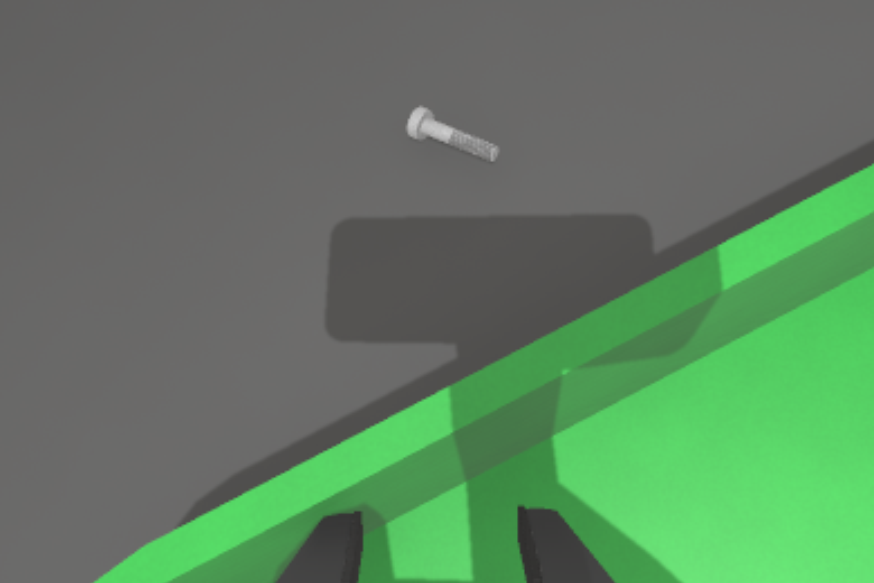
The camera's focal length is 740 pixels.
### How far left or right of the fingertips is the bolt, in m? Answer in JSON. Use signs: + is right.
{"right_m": 0.003}

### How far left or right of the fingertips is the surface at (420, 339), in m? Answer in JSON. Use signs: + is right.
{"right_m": -0.004}

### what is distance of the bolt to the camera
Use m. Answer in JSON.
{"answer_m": 0.175}

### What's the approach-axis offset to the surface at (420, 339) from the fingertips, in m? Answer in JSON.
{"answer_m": 0.049}

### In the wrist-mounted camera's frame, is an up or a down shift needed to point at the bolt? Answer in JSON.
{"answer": "up"}

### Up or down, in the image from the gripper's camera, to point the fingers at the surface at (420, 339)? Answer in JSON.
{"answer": "up"}

